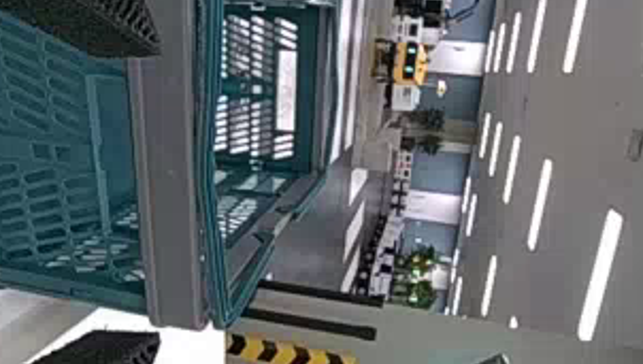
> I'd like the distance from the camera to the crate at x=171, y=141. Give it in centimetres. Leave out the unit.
22.7
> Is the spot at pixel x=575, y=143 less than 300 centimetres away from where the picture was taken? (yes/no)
No.
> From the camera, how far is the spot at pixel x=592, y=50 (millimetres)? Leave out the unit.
4965
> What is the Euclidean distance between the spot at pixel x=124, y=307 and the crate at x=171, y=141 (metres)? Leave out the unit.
0.109
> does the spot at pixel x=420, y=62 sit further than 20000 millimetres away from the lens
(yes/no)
No.
